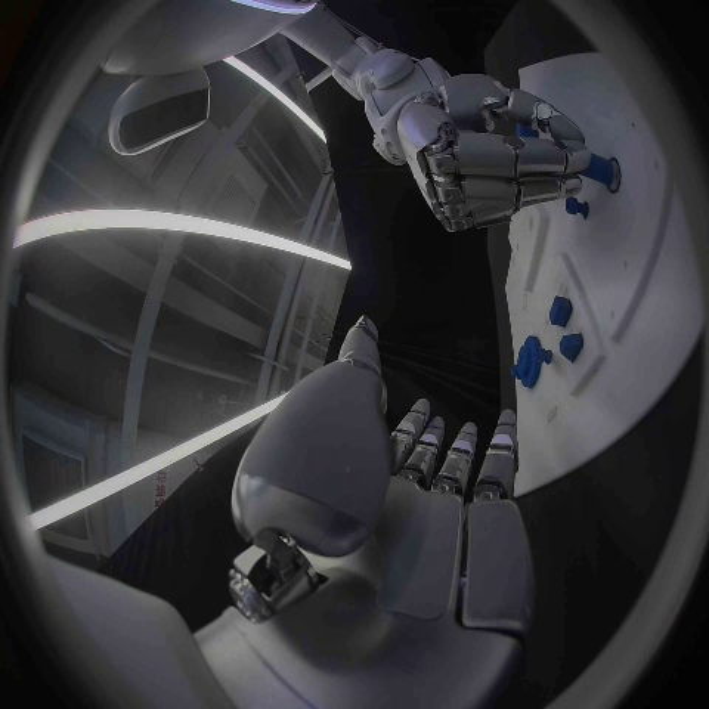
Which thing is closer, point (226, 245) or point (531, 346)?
point (531, 346)

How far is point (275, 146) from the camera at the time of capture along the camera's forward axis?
2.178m

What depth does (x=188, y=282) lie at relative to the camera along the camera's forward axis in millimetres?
1610

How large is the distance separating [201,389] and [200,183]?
199.6 centimetres

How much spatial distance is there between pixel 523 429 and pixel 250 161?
3278 mm

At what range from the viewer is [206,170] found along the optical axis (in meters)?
1.616

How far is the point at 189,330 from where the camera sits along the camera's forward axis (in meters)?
1.711

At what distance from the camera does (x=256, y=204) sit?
87.01 inches

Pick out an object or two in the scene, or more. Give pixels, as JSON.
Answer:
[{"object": "board", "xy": [635, 384]}]

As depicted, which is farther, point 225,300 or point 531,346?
point 225,300

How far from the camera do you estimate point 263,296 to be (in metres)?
2.313

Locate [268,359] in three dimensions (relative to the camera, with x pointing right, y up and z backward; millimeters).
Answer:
(-1065, -43, -2249)

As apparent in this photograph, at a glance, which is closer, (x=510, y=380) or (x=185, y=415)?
(x=510, y=380)

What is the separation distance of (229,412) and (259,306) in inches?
45.57

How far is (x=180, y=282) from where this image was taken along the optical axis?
1.495 m

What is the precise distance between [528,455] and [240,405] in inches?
109.26

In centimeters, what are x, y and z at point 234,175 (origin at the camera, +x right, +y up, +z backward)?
(-159.2, 185.9, -189.6)

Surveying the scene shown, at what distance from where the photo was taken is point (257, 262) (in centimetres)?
219.0
